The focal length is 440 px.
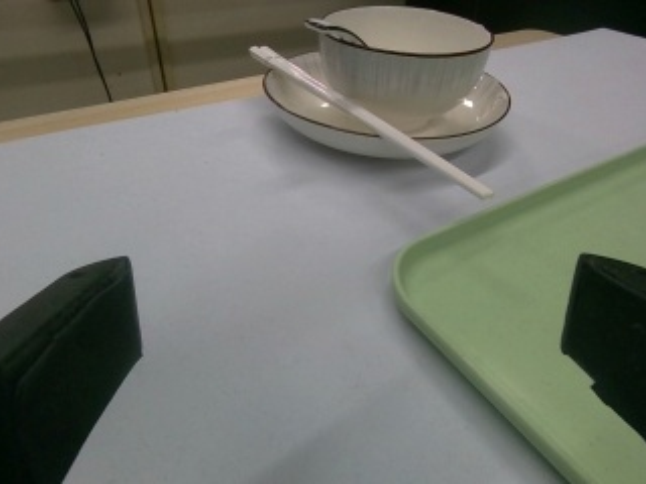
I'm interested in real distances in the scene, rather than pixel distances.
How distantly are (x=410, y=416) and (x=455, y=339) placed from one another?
40 mm

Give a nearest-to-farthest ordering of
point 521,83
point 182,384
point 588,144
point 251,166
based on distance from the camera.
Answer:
point 182,384
point 251,166
point 588,144
point 521,83

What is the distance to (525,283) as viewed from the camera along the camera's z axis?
210mm

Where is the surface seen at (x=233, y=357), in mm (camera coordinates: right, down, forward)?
(-36, 47, 175)

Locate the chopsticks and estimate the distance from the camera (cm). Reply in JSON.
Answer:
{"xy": [374, 119], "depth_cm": 26.9}

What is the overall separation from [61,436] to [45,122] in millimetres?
400

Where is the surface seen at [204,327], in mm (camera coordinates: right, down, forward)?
(-51, 37, 186)

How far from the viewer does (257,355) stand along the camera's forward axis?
176 millimetres

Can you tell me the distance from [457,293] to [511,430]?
6.3 centimetres

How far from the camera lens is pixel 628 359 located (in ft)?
0.233

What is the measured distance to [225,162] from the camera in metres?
0.294

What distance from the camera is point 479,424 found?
15.7cm

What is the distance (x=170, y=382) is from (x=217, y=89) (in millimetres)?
358

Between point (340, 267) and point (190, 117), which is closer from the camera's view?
point (340, 267)

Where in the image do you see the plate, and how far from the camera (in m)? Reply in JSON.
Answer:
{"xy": [487, 105], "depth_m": 0.325}

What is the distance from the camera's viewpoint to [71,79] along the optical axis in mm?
1276

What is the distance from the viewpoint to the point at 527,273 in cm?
21.5

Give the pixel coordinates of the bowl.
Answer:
[404,53]

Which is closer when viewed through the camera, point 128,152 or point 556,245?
point 556,245

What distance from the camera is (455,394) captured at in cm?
16.6
